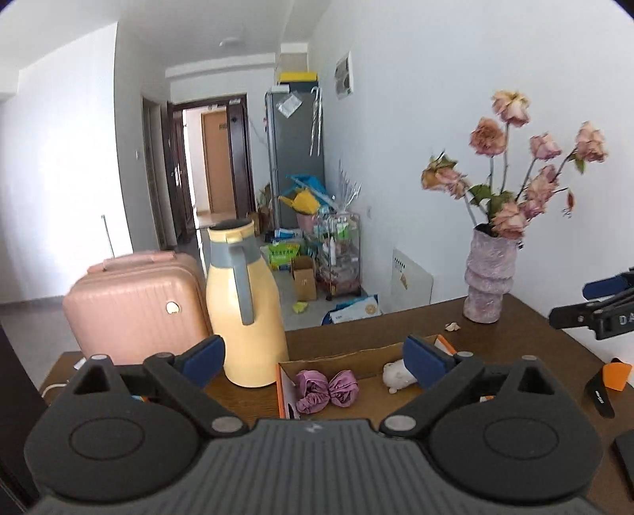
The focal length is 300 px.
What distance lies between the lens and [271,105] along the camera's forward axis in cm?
258.8

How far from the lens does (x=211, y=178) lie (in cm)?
447.2

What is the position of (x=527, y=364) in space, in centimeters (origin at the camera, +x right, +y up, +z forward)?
(7.1, -3.3, 7.6)

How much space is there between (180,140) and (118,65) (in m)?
2.09

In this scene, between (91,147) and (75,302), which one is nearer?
(75,302)

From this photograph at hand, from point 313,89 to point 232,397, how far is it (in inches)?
114.52

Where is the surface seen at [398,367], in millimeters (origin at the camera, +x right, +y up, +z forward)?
(149, -182, 497)

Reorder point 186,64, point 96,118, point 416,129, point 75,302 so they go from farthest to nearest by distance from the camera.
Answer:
point 186,64 → point 96,118 → point 416,129 → point 75,302

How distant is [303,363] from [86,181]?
2.68 m

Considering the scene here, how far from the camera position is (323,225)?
227.4 cm

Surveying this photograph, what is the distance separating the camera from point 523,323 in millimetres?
637

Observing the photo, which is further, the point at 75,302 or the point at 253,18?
the point at 253,18

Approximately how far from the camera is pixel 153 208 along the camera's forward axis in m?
3.10

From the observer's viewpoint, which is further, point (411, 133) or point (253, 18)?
point (253, 18)

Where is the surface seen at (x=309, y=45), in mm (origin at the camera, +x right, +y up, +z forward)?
(-69, 2522, 2710)

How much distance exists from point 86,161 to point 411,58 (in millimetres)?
2622

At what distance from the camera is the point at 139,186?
260.8 cm

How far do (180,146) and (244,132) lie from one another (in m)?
0.98

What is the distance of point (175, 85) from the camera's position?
11.388 ft

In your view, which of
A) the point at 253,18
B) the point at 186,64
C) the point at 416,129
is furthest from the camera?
the point at 186,64

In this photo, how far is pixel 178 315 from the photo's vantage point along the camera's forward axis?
489 millimetres

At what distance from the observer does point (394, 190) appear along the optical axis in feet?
5.10

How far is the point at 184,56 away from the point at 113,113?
1.79 metres
